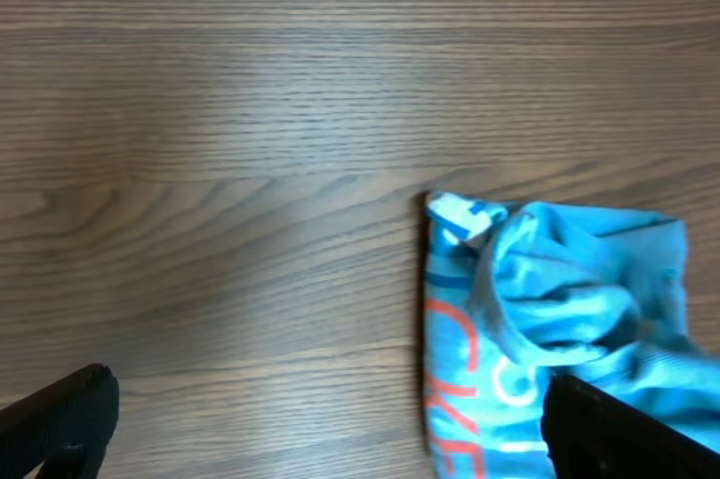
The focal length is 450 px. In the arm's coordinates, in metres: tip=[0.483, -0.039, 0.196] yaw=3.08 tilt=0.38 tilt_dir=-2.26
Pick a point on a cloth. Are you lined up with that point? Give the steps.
Cloth: pixel (554, 294)
Where the gripper would land: (260, 236)
Gap right in the picture ~ 0.176 m
Gap up in the picture ~ -0.032 m
Picture right, in the arm's axes = (cos(yaw), sin(yaw)) = (cos(3.08), sin(3.08)) = (-0.998, 0.062)
Picture up, in the arm's axes = (-sin(yaw), cos(yaw)) = (-0.062, -0.998)
Move = gap right * picture right + gap up * picture up = 0.176 * (-0.998, 0.062) + (-0.032) * (-0.062, -0.998) = (-0.174, 0.043) m
Target = tip + move = (0.483, -0.039) + (-0.174, 0.043) = (0.309, 0.004) m
Length of the move = sqrt((-0.174)**2 + 0.043**2) = 0.179 m
Lined up (within 0.02 m)? 0.179 >= 0.02, so no
